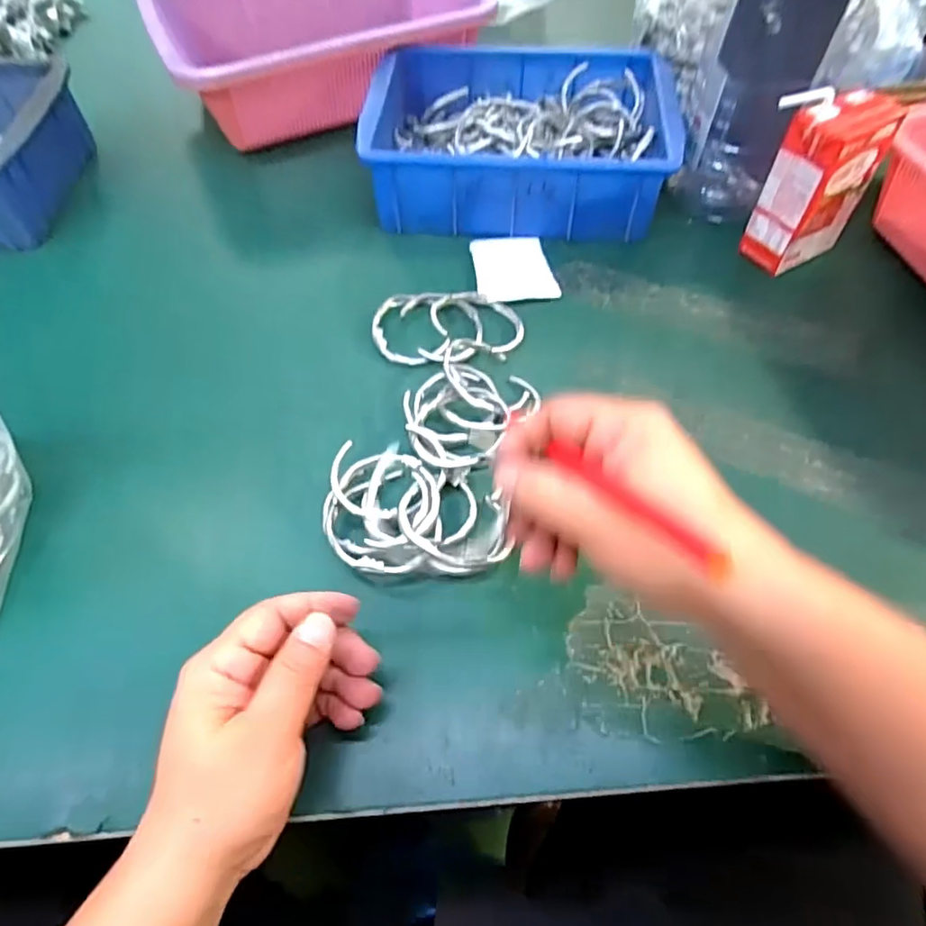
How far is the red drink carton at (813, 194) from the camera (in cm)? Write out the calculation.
Edges: (864, 90), (772, 276)
Actual span: about 15.2 cm
Span in the image = sqrt((864 - 772)^2 + (276 - 90)^2) = 208 px
Focal length: about 590 px
Depth = focal length * actual span / span in the image = 590 * 15.2 / 208 = 43.1 cm
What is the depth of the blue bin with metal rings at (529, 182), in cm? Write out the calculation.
Edges: (355, 138), (684, 147)
Actual span: about 28.4 cm
Span in the image = sqrt((684 - 355)^2 + (147 - 138)^2) = 329 px
Depth = focal length * actual span / span in the image = 590 * 28.4 / 329 = 50.9 cm
